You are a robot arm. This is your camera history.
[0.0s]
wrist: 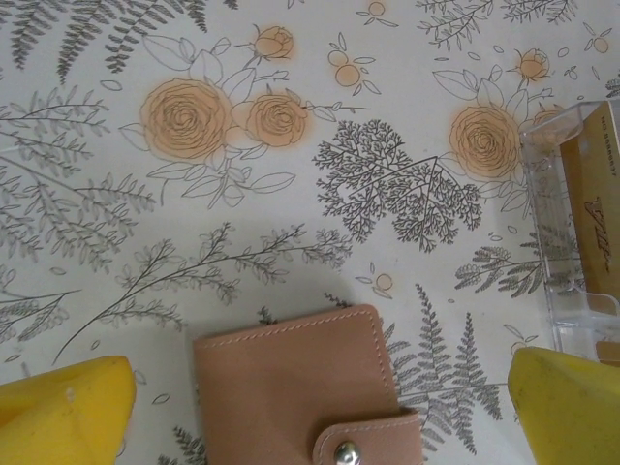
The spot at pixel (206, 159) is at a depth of 17.0cm.
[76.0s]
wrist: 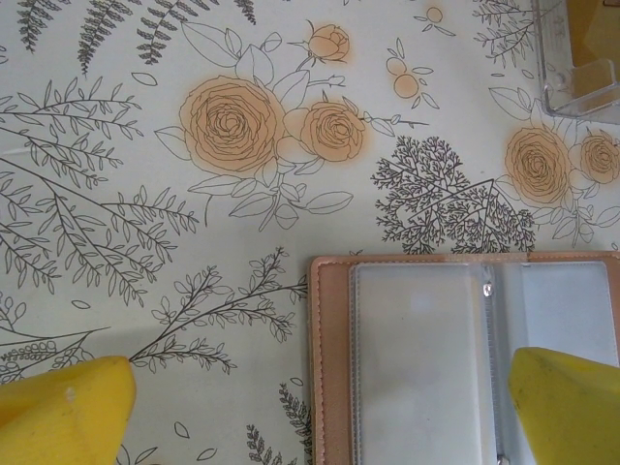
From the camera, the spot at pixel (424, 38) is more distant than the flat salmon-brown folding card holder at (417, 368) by 2.3cm.
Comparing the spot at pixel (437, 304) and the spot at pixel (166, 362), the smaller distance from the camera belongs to the spot at pixel (166, 362).
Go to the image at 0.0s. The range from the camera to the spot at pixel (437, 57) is 19.6cm.
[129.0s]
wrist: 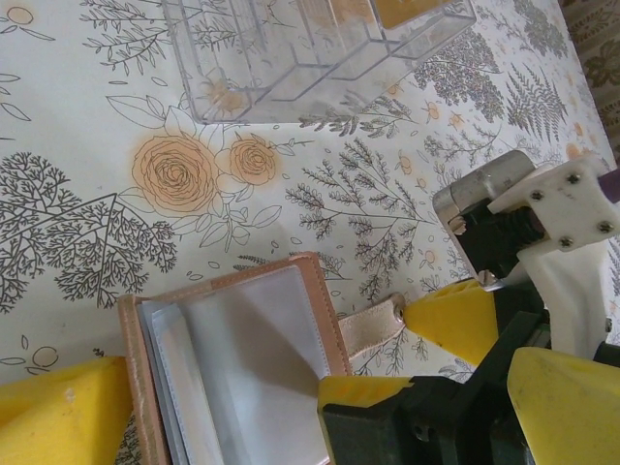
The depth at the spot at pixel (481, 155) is 33.2cm.
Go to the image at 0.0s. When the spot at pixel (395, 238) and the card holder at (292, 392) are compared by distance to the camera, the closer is the card holder at (292, 392).
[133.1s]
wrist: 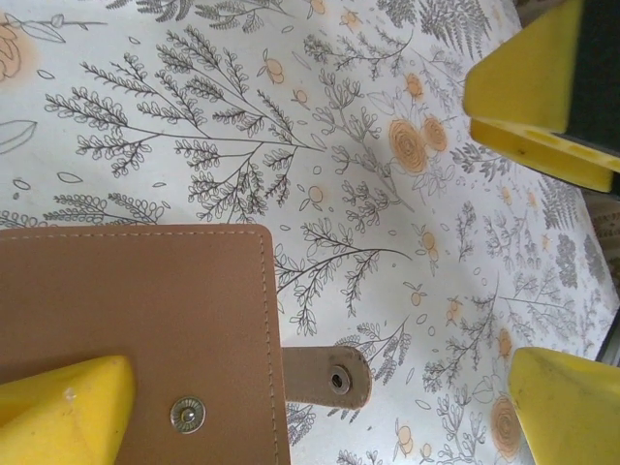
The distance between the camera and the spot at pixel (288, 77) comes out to 19.9cm.
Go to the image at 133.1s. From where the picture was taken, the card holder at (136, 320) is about 11.0cm away.
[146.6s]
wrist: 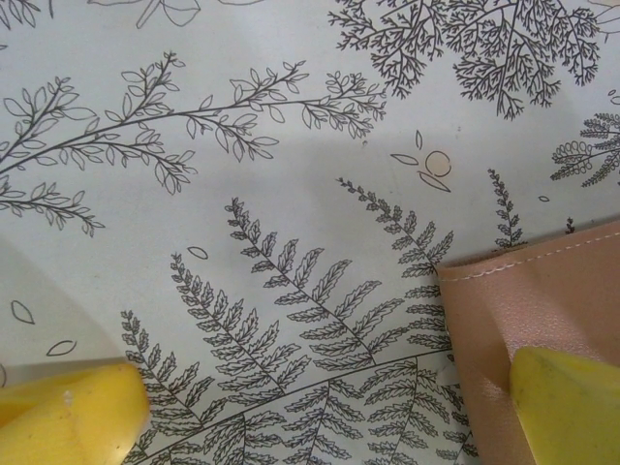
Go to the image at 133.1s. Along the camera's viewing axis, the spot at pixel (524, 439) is 26.7cm out.
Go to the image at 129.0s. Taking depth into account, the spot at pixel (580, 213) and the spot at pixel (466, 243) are 3.4cm apart.
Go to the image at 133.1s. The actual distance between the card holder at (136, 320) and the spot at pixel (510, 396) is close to 26.4cm.
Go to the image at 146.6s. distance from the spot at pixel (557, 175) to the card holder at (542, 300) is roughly 3.9cm
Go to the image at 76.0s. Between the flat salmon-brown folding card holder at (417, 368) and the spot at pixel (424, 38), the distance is 14.9cm.
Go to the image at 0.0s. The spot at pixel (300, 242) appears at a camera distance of 17.0cm.
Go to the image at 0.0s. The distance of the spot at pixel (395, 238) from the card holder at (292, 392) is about 8.2cm.
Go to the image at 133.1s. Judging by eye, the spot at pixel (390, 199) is 23.1cm from the camera.
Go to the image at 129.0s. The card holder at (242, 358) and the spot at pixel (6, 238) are 10.2cm apart.
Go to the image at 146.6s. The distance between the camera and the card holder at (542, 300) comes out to 9.6cm.
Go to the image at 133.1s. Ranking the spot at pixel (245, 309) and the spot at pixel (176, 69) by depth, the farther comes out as the spot at pixel (176, 69).
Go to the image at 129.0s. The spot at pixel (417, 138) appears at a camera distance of 28.6cm.
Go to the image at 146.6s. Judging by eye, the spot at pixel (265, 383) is 9.6cm from the camera.
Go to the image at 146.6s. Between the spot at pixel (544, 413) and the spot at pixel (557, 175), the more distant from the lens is the spot at pixel (557, 175).
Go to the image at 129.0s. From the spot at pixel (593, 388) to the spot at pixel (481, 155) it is 29.7cm.
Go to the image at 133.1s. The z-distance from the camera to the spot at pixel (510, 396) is 26.7cm.
